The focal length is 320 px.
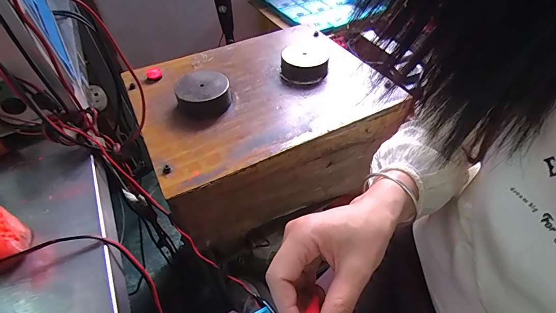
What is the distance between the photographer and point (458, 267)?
0.33 meters

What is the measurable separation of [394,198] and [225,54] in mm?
523

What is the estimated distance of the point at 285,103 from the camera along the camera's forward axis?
0.56m

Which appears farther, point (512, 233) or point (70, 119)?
point (70, 119)

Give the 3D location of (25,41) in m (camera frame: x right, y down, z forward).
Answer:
(-0.220, -0.100, 0.275)

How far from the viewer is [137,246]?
3.576 feet

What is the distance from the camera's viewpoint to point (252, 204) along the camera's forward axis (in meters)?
0.54

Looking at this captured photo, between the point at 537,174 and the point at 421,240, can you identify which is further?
the point at 421,240

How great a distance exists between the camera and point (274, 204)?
57.6cm

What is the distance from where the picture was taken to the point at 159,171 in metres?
0.46

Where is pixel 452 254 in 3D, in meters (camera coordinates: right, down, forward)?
(0.190, 0.107, 0.343)

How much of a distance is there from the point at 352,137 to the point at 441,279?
263mm

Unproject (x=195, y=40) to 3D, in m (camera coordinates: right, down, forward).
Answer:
(-0.350, -0.495, 1.341)

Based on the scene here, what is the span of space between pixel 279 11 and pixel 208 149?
1.03m

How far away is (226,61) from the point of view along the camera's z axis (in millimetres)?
667

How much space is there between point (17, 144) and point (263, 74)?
1.354ft

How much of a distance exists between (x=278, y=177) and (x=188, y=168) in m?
0.14

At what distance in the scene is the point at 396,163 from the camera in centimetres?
34.0

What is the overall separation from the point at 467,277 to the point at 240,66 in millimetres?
530

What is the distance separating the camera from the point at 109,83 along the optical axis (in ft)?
3.80

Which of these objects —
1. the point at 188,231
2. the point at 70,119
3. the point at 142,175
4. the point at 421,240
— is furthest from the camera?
the point at 142,175

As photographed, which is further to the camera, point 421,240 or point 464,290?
point 421,240

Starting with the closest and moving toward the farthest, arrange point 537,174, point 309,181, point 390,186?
1. point 537,174
2. point 390,186
3. point 309,181
